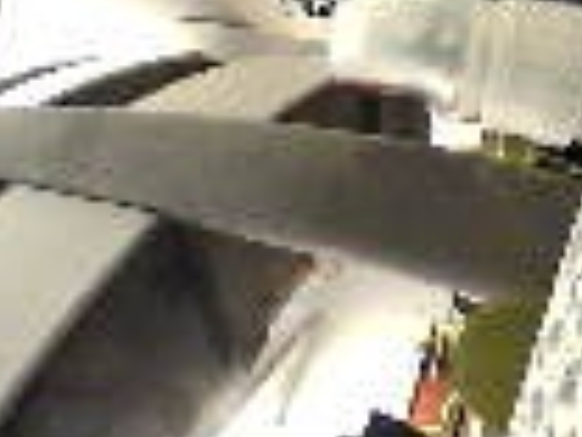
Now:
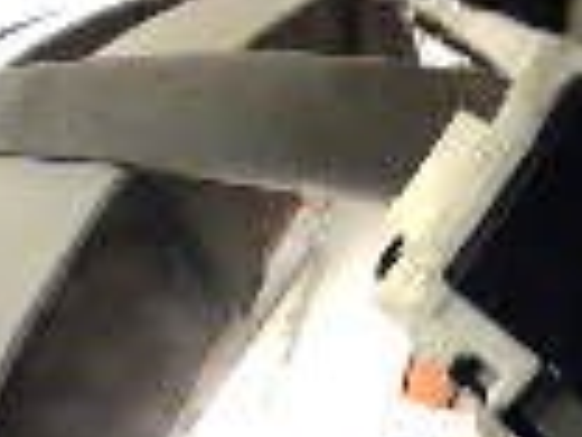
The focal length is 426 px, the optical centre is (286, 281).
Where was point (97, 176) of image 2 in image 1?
[128, 221]
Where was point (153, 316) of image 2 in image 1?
[163, 356]
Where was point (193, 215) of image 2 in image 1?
[210, 264]
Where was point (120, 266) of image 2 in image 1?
[138, 306]
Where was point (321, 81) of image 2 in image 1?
[349, 158]
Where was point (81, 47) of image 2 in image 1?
[119, 95]
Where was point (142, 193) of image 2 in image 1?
[168, 242]
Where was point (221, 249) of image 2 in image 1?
[231, 296]
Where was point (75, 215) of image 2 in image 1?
[102, 255]
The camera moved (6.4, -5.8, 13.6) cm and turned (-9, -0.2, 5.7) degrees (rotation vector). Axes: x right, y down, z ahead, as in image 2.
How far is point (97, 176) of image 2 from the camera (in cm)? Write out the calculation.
Same point in image 1: (128, 221)
Lens distortion: too large to triangulate
Depth ≈ 209.5 cm
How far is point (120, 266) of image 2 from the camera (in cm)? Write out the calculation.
Same point in image 1: (138, 306)
Lens distortion: too large to triangulate
Depth ≈ 218.6 cm
